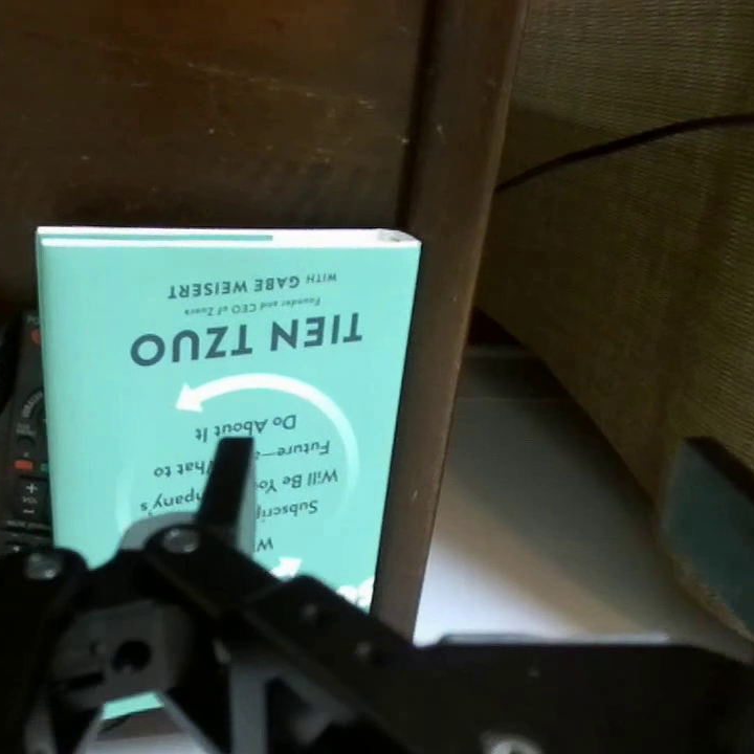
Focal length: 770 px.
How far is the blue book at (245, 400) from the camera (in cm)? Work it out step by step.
True size: about 16.0 cm
Edge pixels: (44, 373), (395, 421)
Apparent size = sqrt((395 - 44)^2 + (421 - 373)^2) = 354 px
Depth = focal length * true size / apparent size = 770 * 16.0 / 354 = 34.8 cm
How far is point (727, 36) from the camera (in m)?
0.531
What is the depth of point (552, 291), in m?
0.770
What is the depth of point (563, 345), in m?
0.757
